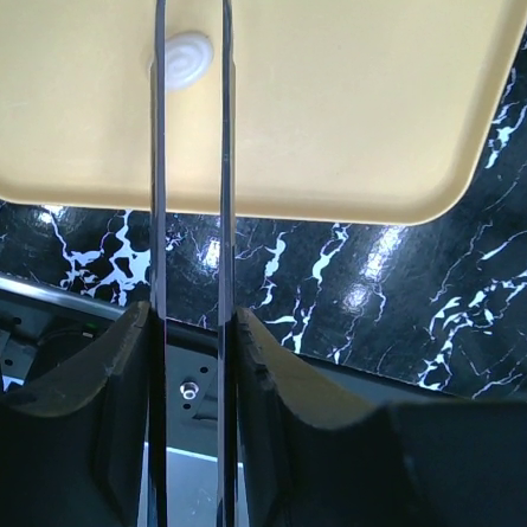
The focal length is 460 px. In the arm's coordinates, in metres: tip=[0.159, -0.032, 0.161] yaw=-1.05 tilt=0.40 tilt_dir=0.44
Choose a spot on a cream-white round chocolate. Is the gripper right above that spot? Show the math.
Cream-white round chocolate: pixel (190, 52)
Spot straight below the gripper: (189, 174)
Error right in the image ≈ 0.001 m
Error up in the image ≈ 0.070 m
Image right, in the arm's axes = (cos(yaw), sin(yaw)) = (cos(-1.05), sin(-1.05)) = (0.498, -0.867)
Image up, in the arm's axes = (-sin(yaw), cos(yaw)) = (0.867, 0.498)
Move = error right × image right + error up × image up = 0.001 × (0.498, -0.867) + 0.070 × (0.867, 0.498) = (0.061, 0.034) m
Goal = tip + move = (0.159, -0.032) + (0.061, 0.034) = (0.220, 0.002) m
Length of the move = √(0.061² + 0.034²) = 0.070 m
Lined up (within 0.02 m)? 0.070 ≥ 0.02, so no
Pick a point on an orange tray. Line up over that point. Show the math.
Orange tray: pixel (371, 70)
Spot straight below the gripper: (189, 174)
Error right in the image ≈ 0.103 m
Error up in the image ≈ 0.061 m
Image right, in the arm's axes = (cos(yaw), sin(yaw)) = (cos(-1.05), sin(-1.05)) = (0.498, -0.867)
Image up, in the arm's axes = (-sin(yaw), cos(yaw)) = (0.867, 0.498)
Move = error right × image right + error up × image up = 0.103 × (0.498, -0.867) + 0.061 × (0.867, 0.498) = (0.104, -0.059) m
Goal = tip + move = (0.159, -0.032) + (0.104, -0.059) = (0.263, -0.091) m
Length of the move = √(0.104² + (-0.059)²) = 0.120 m
Lined up already (within 0.02 m)? 0.120 ≥ 0.02, so no
